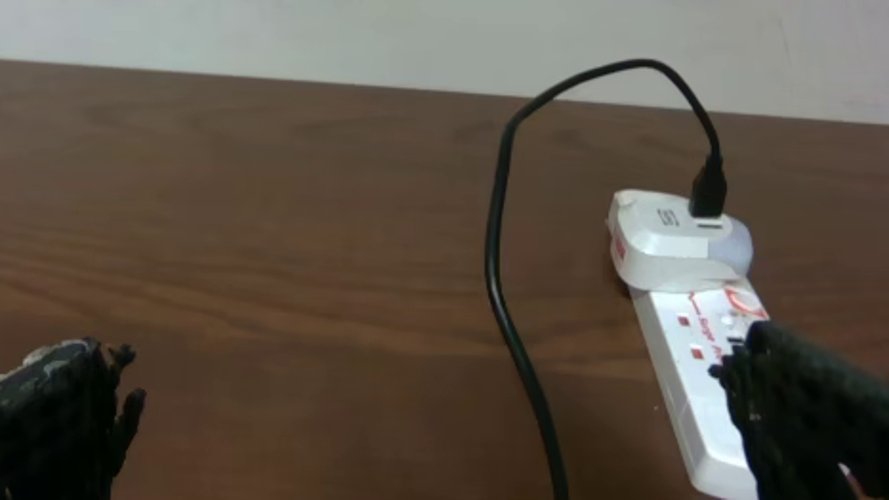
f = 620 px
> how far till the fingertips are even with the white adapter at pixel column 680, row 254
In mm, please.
209 millimeters.
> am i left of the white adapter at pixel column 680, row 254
Yes.
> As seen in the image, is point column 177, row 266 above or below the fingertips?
Above.
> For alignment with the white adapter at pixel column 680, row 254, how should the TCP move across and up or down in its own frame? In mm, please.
143 millimeters right, 109 millimeters down.
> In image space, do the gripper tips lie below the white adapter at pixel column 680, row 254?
Yes.
